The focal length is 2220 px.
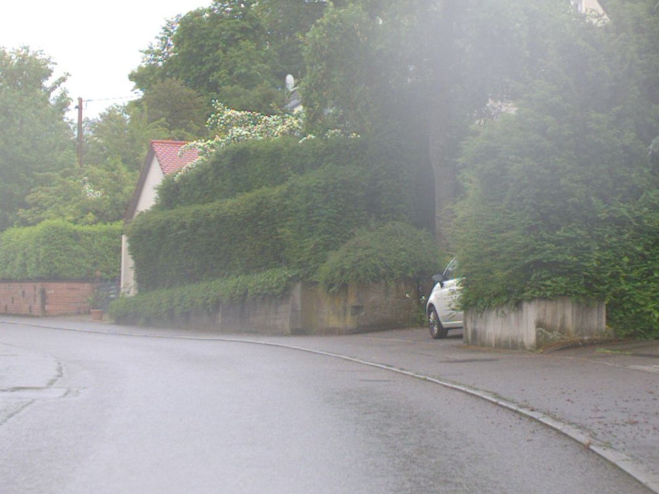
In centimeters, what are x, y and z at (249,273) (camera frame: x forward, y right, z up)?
(5491, -197, -65)

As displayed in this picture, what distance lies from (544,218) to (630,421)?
14.3 m

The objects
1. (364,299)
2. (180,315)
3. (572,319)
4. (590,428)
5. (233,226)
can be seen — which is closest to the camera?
(590,428)

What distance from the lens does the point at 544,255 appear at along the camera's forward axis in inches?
1185

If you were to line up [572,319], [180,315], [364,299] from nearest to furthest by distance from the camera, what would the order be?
[572,319] < [364,299] < [180,315]

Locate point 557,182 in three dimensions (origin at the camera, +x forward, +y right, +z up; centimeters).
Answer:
(2994, 309, 87)

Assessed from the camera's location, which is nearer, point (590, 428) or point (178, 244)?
point (590, 428)

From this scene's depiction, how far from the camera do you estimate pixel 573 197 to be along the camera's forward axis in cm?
2994

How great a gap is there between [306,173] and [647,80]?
24.3m

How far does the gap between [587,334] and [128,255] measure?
50.8m

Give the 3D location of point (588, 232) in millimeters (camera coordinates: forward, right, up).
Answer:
(29934, 3495, 197)

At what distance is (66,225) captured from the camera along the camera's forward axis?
79850 mm

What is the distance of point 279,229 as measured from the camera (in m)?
52.6

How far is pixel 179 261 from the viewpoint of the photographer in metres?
62.2

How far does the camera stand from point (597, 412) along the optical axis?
1662 cm

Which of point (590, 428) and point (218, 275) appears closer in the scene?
point (590, 428)

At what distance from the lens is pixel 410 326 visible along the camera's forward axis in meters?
45.3

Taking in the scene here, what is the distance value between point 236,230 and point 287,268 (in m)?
6.33

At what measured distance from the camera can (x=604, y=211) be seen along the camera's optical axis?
30.0 meters

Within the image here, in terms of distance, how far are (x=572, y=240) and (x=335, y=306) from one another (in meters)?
18.6

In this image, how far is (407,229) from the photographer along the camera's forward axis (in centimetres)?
4657

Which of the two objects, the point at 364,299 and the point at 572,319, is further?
the point at 364,299

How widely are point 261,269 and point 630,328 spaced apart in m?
24.2
